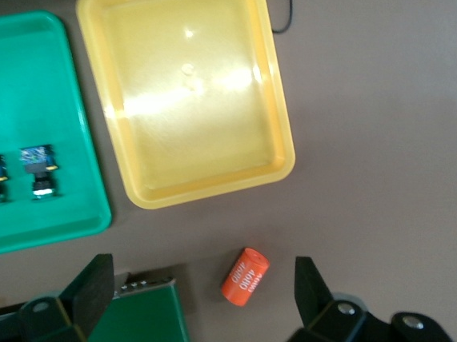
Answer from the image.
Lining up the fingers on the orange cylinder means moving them 49 mm to the right and 166 mm down.
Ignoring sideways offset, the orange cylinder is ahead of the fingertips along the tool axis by 310 mm.
